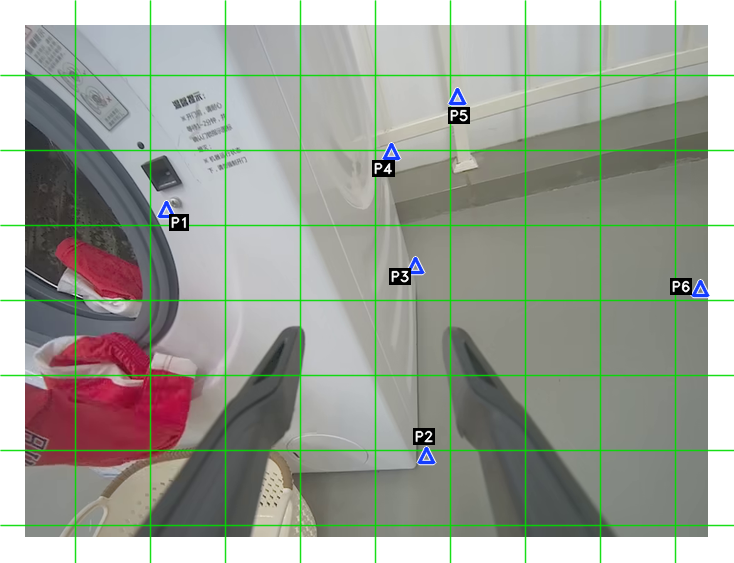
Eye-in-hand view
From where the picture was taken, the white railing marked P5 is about 104 cm away.
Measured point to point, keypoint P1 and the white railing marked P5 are 99 cm apart.
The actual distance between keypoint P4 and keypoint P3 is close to 51 cm.
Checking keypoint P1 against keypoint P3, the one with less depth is keypoint P1.
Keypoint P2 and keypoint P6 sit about 54 cm from each other.
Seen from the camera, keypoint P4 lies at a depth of 123 cm.
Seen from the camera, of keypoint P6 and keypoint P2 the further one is keypoint P6.
